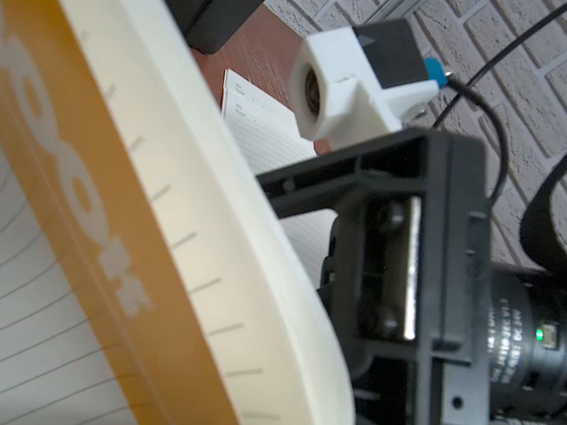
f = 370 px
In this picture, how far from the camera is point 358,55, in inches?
6.3 inches
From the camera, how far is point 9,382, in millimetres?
113 millimetres
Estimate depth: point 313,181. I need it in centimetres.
10.9 centimetres
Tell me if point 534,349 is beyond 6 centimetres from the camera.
yes
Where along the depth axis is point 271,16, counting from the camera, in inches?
23.8 inches
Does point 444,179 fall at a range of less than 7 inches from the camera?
yes
